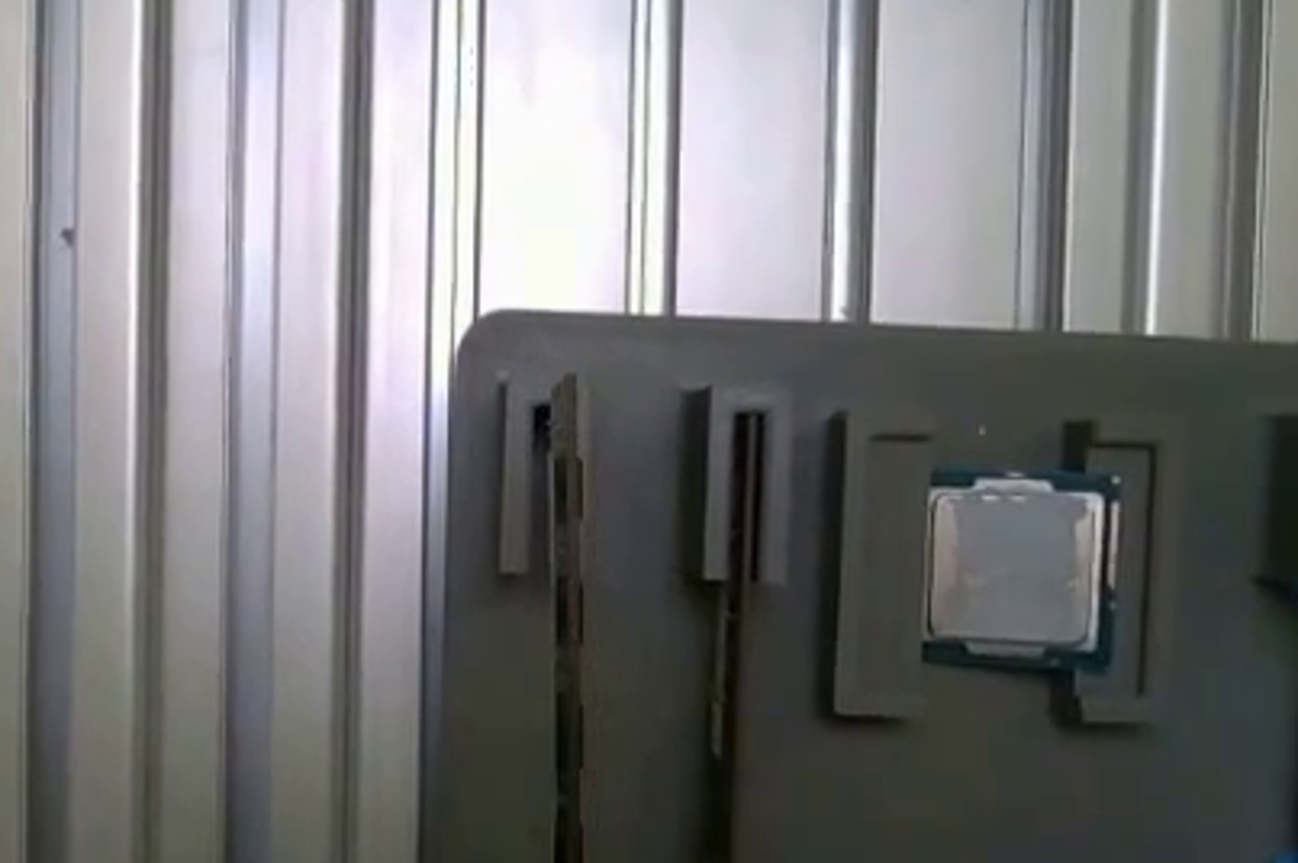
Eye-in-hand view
- grip width for the square processor (centimetres): 3.3
- distance from the square processor at (1022, 552) to the grey parts holder at (1006, 851) (centimetres): 6.0
- the square processor depth estimate (centimetres): 23.8
